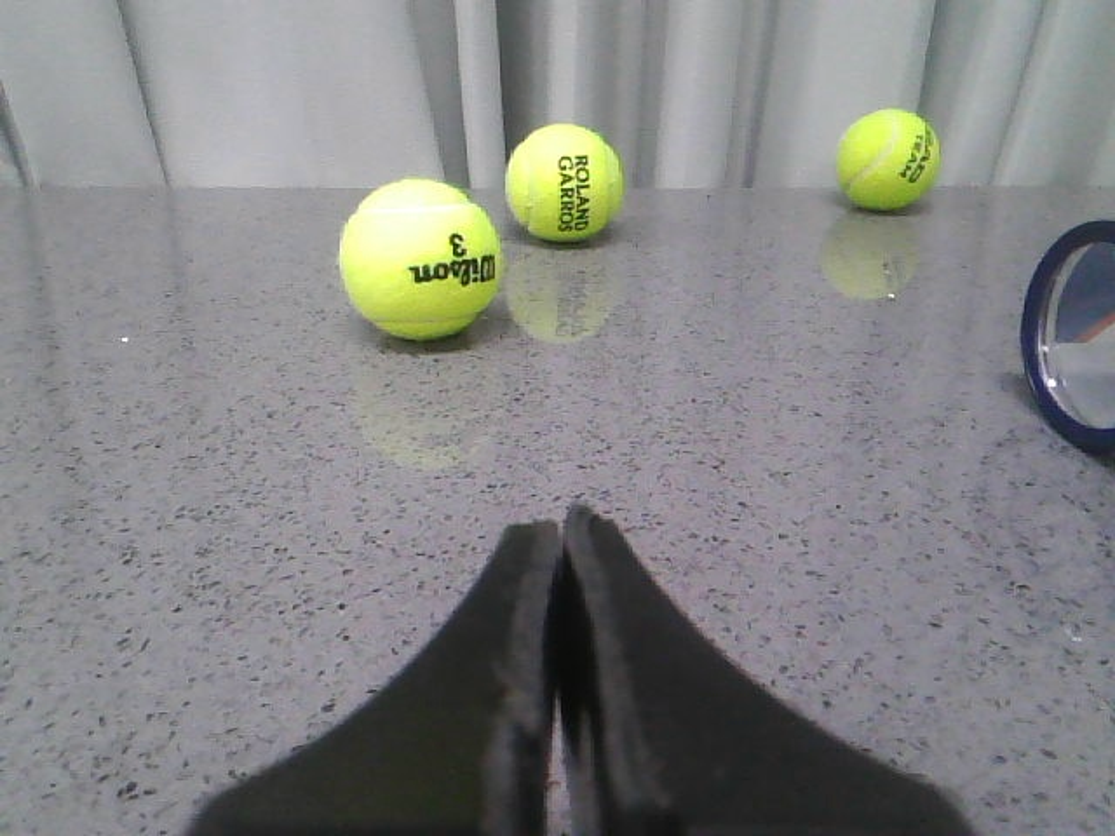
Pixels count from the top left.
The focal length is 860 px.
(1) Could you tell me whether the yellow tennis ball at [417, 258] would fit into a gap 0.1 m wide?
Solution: yes
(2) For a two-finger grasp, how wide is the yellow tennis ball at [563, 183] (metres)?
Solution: 0.067 m
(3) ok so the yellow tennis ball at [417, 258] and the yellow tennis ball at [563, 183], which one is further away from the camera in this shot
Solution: the yellow tennis ball at [563, 183]
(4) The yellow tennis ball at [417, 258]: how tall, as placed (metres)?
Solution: 0.065 m
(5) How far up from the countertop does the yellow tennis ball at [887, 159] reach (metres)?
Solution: 0.060 m
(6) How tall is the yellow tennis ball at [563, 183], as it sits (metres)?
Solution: 0.062 m
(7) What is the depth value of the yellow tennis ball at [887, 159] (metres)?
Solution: 0.551 m
